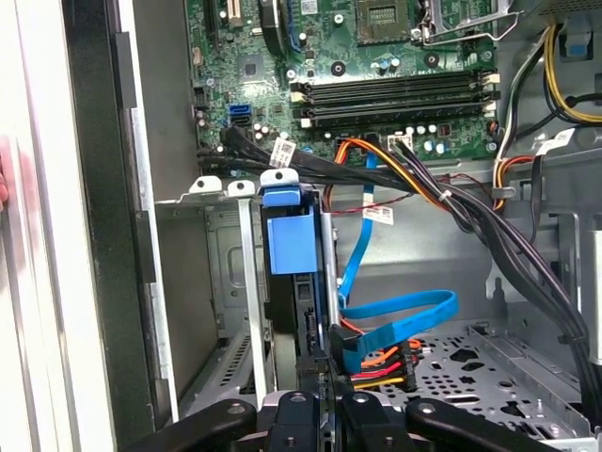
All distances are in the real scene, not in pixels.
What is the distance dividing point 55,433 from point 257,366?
0.30 metres

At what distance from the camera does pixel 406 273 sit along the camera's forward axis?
1.078 ft

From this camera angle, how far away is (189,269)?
26.8cm

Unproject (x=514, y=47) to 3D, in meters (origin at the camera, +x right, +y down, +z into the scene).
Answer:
(0.177, -0.150, 0.304)

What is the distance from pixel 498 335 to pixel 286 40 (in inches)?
11.60

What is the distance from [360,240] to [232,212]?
123 millimetres

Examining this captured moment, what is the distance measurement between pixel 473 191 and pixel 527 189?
58 millimetres

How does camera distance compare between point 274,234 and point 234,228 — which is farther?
point 234,228

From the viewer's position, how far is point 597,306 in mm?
164

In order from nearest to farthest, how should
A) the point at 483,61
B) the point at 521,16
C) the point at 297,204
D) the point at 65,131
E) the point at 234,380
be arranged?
the point at 297,204 → the point at 234,380 → the point at 521,16 → the point at 483,61 → the point at 65,131

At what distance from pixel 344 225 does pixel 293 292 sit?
0.16m

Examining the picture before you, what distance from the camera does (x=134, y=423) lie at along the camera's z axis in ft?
0.54

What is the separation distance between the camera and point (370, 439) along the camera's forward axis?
0.286ft

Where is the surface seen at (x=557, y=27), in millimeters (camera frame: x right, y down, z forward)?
(196, -154, 280)

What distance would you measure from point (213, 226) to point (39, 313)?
0.19 metres

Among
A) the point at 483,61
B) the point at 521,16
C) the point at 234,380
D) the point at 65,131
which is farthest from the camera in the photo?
the point at 65,131

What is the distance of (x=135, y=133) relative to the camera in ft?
0.53

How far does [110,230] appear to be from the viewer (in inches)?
6.22

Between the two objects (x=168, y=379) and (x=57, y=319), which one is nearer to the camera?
(x=168, y=379)

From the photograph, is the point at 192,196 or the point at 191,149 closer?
the point at 192,196

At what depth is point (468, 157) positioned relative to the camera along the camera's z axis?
307 millimetres

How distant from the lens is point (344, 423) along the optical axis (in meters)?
0.11

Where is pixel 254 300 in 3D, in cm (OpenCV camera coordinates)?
(-2.1, 3.3, 17.7)
